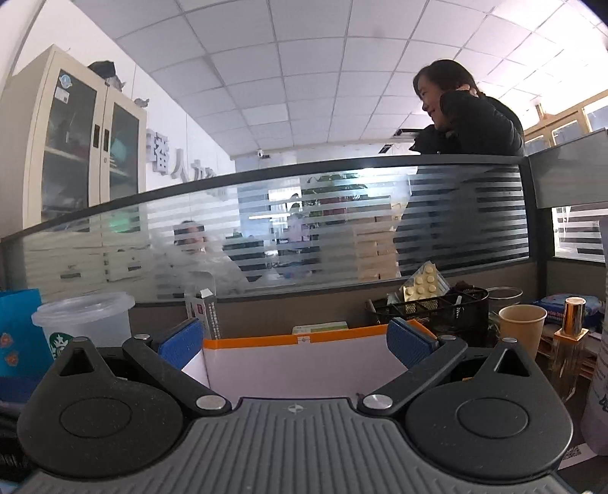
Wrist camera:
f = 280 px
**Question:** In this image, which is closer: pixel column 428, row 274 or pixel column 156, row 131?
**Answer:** The closer one is pixel column 428, row 274.

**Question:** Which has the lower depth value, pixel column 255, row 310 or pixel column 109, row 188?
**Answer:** Pixel column 255, row 310 is the nearer one.

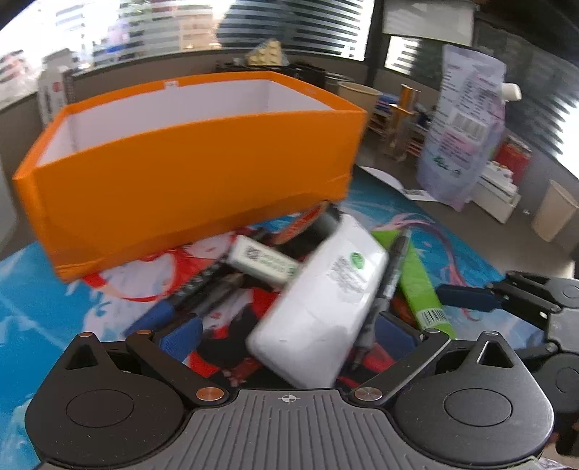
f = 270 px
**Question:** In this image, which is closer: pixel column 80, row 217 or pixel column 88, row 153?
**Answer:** The closer one is pixel column 88, row 153.

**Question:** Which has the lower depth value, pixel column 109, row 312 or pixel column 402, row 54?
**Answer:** Pixel column 109, row 312 is the nearer one.

